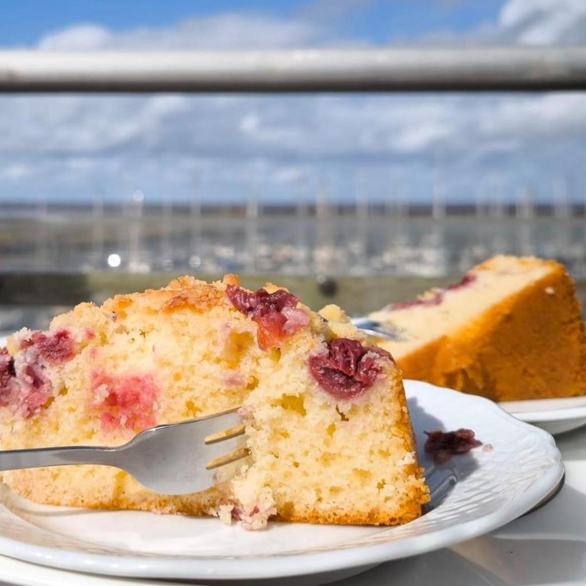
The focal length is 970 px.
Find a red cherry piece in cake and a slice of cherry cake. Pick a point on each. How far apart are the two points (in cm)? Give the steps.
Red cherry piece in cake: at (346, 367), depth ~ 29.1 cm
Slice of cherry cake: at (209, 372), depth ~ 30.2 cm
Difference across the image ~ 4.1 cm
Depth difference = 30.2 - 29.1 = 1.1 cm
Total distance = sqrt(difference across the image**2 + depth difference**2) = sqrt(4.1**2 + 1.1**2) = 4.2 cm
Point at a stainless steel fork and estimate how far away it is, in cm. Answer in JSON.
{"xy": [138, 458], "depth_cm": 27.2}
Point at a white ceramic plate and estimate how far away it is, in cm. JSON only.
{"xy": [234, 548], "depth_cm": 24.9}
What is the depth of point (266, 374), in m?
0.298
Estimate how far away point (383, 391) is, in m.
0.288
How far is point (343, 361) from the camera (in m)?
0.292
